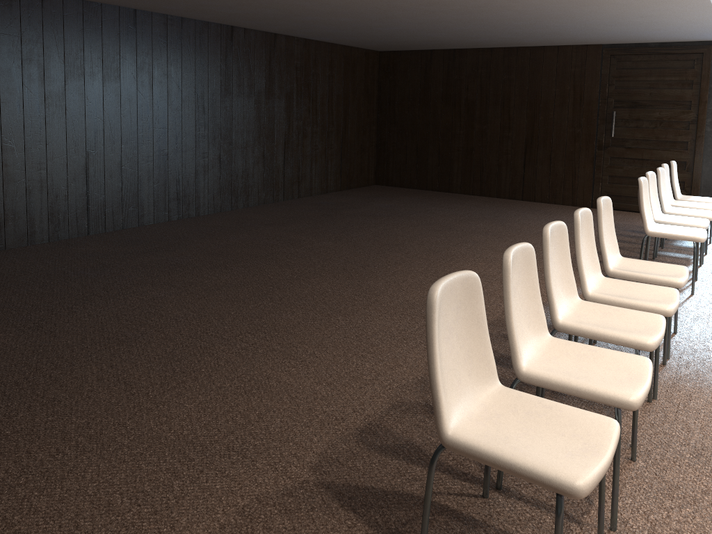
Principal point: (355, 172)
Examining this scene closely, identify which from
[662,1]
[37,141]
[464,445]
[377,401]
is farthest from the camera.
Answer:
[37,141]

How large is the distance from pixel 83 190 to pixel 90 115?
0.80 meters

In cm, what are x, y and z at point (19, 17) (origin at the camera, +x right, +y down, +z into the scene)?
(-317, -146, 574)

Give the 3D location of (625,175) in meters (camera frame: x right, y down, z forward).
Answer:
(3.98, 0.04, 9.00)

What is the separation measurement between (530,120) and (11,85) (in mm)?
7196

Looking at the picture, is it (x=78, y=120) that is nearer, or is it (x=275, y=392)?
(x=275, y=392)

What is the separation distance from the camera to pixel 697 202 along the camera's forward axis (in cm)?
685

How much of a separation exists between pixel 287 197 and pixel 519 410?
292 inches

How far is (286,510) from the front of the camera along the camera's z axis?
2.19m

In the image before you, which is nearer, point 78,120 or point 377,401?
point 377,401

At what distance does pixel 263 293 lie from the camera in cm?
468

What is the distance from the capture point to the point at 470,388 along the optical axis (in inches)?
81.5

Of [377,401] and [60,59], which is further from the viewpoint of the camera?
[60,59]

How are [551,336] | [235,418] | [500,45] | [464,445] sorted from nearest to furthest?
[464,445] < [551,336] < [235,418] < [500,45]

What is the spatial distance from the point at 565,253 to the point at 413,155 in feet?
25.5

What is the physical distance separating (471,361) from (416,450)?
2.39ft

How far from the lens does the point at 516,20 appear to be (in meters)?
6.89

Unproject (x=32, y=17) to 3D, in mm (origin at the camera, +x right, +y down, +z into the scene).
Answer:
(-3103, -1494, 5842)

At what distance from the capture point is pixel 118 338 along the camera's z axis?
3714mm

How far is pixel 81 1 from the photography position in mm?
6247

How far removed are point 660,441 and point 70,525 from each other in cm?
241

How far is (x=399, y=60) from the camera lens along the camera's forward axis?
35.8 feet

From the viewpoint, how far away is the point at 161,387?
3.10m
